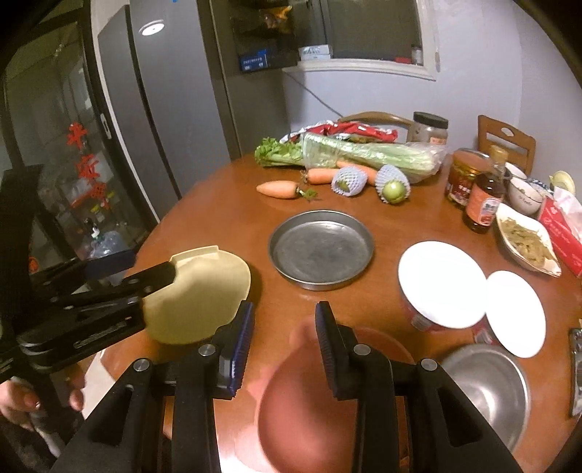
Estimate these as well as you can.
**What's the depth to pixel <387, 173>? Use centimetres.**
34 centimeters

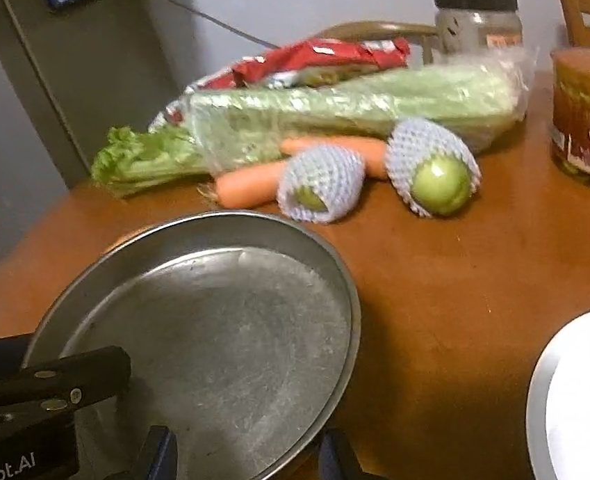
**What's the depth to pixel <140, 142>? Use centimetres.**
38 centimeters

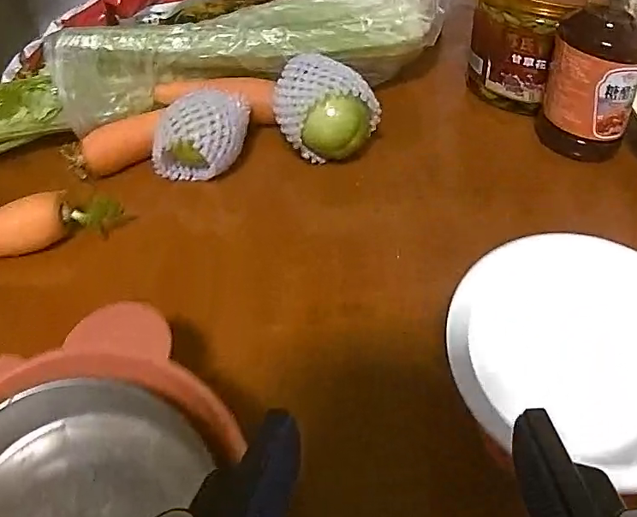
**What's the depth to pixel <308, 420>? Use centimetres.**
21 centimeters

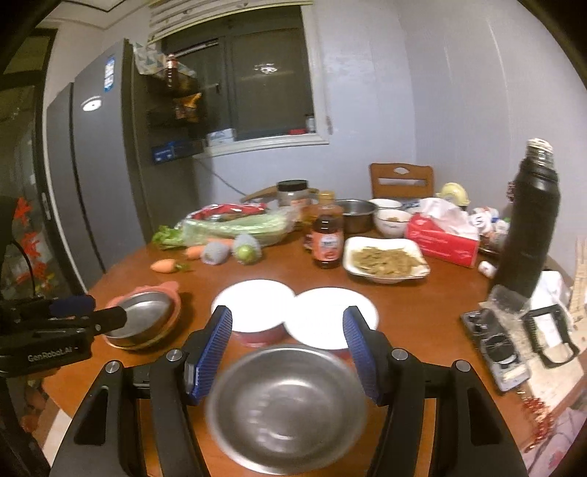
**What's the depth to pixel <452, 130>? Use centimetres.**
80 centimeters

